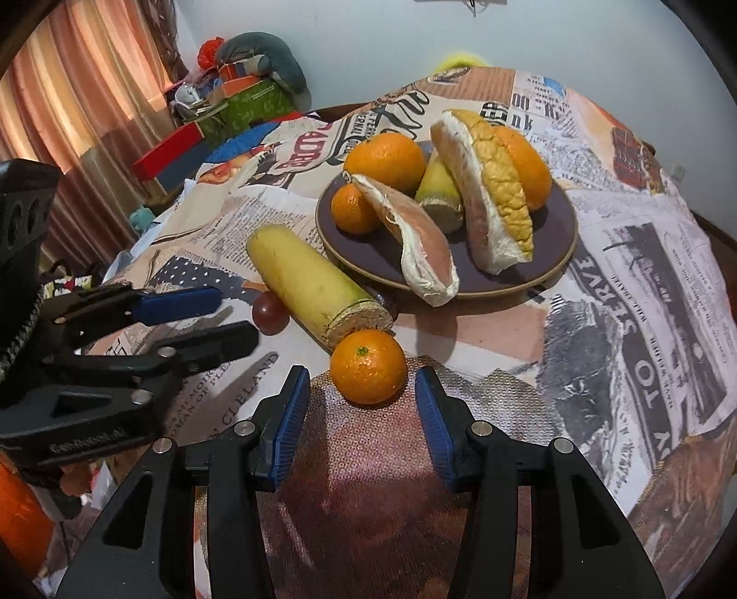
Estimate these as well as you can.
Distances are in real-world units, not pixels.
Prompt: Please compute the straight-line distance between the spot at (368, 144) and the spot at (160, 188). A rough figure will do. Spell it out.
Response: one thousand nine millimetres

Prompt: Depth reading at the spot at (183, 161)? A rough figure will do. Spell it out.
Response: eight hundred seventeen millimetres

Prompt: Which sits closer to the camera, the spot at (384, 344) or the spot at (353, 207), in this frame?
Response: the spot at (384, 344)

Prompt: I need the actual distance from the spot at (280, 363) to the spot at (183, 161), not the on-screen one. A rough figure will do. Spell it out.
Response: one thousand seventy-eight millimetres

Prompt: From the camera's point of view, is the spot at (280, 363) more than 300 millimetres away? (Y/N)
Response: N

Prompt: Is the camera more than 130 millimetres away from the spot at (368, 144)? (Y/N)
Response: Y

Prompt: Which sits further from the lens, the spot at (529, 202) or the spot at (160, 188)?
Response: the spot at (160, 188)

